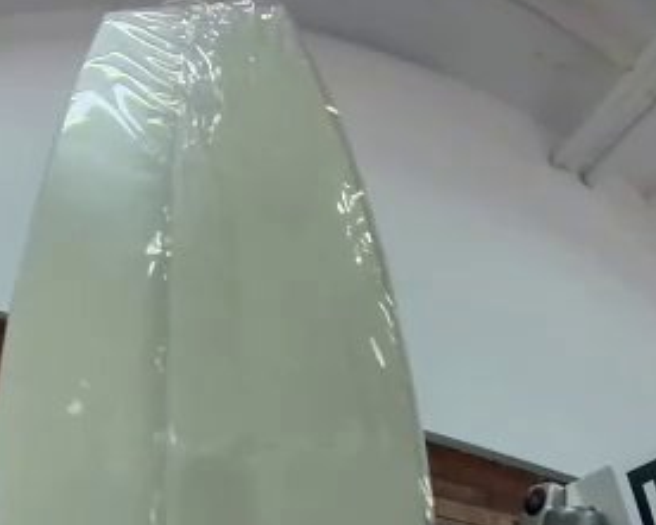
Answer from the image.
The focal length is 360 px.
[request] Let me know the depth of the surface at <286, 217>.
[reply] 93 mm
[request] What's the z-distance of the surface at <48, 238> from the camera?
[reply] 72 mm
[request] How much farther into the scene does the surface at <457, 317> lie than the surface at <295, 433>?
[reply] 965 mm
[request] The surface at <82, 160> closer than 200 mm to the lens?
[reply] Yes
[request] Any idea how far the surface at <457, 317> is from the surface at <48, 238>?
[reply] 1056 mm
